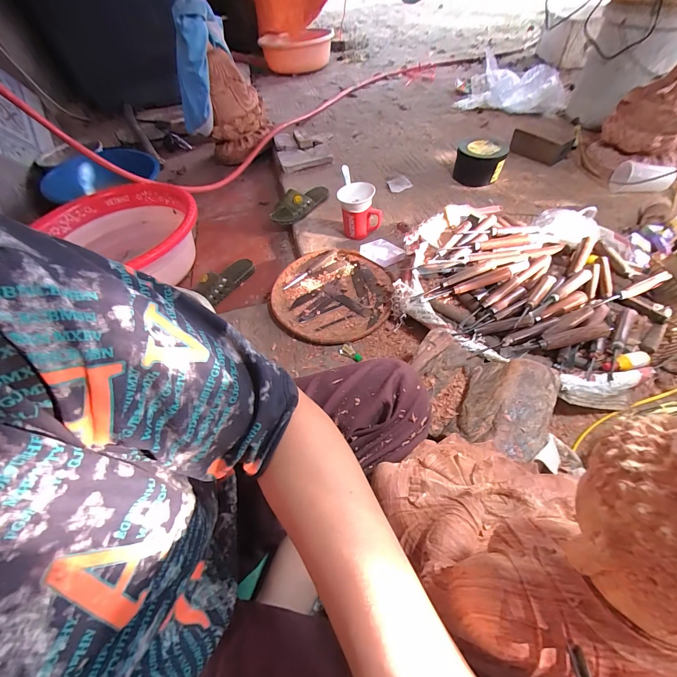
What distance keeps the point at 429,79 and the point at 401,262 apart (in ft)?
4.962

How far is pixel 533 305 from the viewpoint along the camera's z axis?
1.802 feet

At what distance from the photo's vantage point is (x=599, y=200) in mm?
854

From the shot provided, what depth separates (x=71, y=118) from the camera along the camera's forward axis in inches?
50.19

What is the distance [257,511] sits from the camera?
1.167 ft

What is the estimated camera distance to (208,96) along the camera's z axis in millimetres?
1168

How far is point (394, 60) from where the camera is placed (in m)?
1.995

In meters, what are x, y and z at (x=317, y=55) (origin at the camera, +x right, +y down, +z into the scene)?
(-0.136, -1.832, 1.964)

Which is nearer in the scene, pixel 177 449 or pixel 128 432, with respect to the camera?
pixel 128 432

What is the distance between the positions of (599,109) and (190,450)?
1.644 meters

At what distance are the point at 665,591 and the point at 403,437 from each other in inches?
10.73

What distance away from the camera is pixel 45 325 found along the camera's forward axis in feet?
0.415

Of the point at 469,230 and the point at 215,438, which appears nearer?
the point at 215,438

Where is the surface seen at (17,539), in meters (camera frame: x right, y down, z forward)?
(-0.152, 0.096, 0.144)

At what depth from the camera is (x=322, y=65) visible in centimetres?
204.7

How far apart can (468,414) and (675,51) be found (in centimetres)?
134.0

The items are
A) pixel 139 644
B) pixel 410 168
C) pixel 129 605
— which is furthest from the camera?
pixel 410 168

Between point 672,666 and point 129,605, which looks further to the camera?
point 129,605

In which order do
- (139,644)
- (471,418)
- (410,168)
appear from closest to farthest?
(139,644) → (471,418) → (410,168)

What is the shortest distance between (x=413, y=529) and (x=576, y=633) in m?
0.148

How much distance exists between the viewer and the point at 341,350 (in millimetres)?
627

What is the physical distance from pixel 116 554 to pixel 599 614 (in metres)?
0.242

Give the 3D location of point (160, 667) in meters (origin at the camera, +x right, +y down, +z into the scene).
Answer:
(-0.127, 0.234, 0.215)
